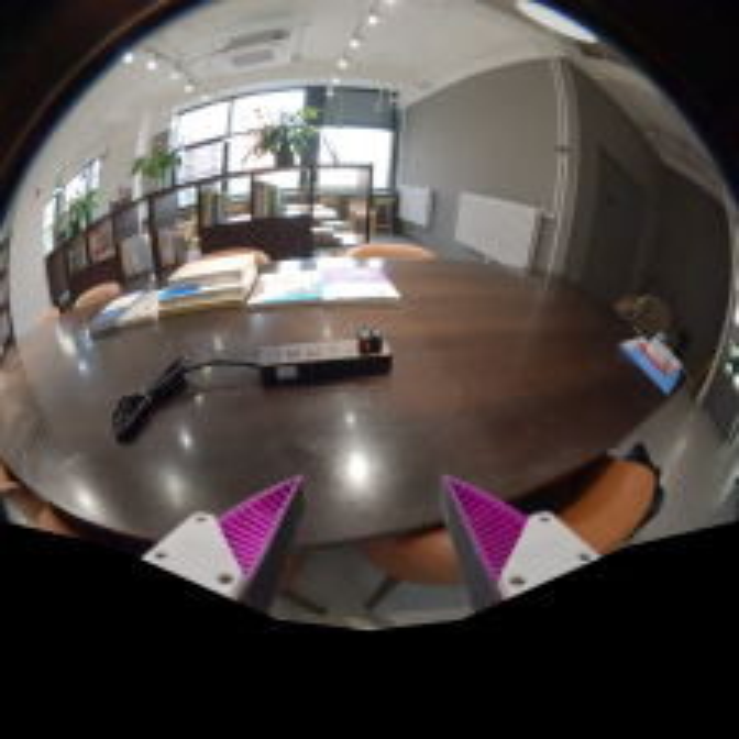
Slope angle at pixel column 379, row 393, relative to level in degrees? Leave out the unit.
0
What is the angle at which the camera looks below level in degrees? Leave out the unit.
37
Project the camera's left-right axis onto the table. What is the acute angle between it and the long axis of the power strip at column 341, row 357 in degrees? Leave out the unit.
14
